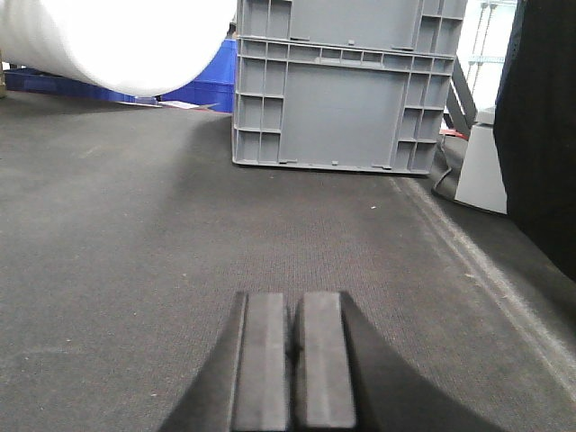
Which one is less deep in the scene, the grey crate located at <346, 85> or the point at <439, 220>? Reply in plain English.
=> When the grey crate located at <346, 85> and the point at <439, 220> are compared by distance to the camera, the closer is the point at <439, 220>.
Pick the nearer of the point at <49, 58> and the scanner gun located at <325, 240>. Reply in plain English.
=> The camera can't see the scanner gun from here.
